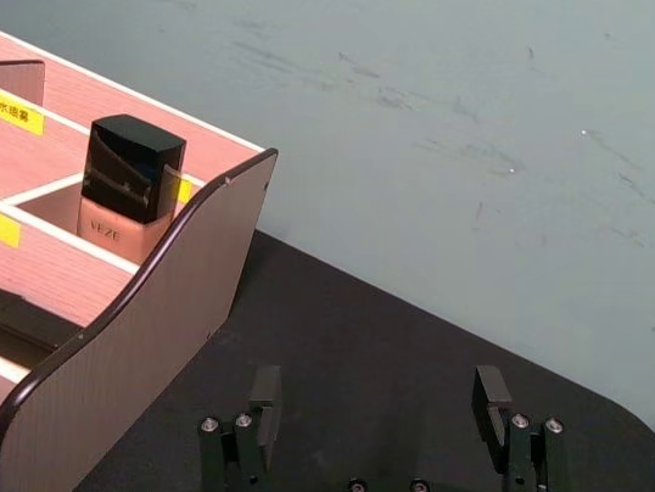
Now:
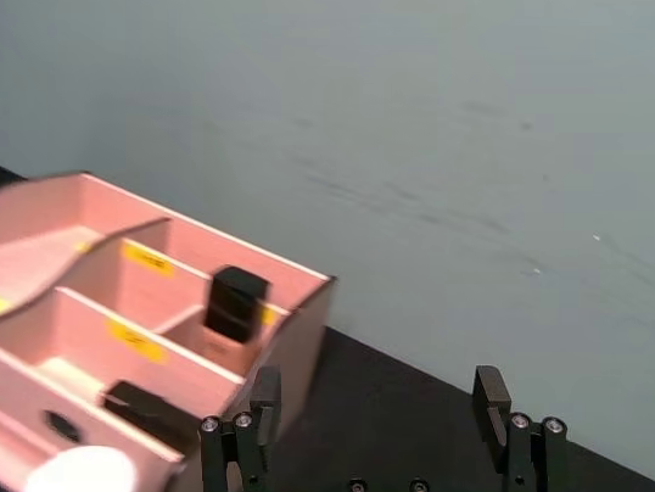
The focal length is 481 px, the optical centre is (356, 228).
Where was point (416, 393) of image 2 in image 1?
[362, 307]
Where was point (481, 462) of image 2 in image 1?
[435, 382]
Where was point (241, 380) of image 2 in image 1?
[138, 270]
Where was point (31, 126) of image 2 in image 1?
out of view
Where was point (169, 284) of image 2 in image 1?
[37, 144]
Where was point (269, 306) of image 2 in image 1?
[182, 176]
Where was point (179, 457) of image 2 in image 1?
[27, 375]
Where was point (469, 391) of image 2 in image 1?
[418, 307]
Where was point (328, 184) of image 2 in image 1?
[266, 52]
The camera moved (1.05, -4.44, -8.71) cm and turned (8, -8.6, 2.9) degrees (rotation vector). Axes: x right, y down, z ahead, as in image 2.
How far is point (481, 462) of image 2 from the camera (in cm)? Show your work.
In image 1: (435, 382)
Lens distortion: small
Without the rotation = (435, 382) rotated by (-8, 8.6, -2.9) degrees = (529, 461)
Disparity in x = 529 − 481 = 48 px
Pixels from centre = 529 − 356 = 173 px
Depth = (focal length × move right − pixels from centre × move ahead) / disparity = (481 × 1.05 − 173 × (-8.71)) / 48 = (505.05 − (-1506.83)) / 48 = 2011.88 / 48 = 41.9 cm
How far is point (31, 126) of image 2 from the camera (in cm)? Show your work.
In image 1: out of view, so can't triangulate
Estimated depth ≈ 71.6 cm
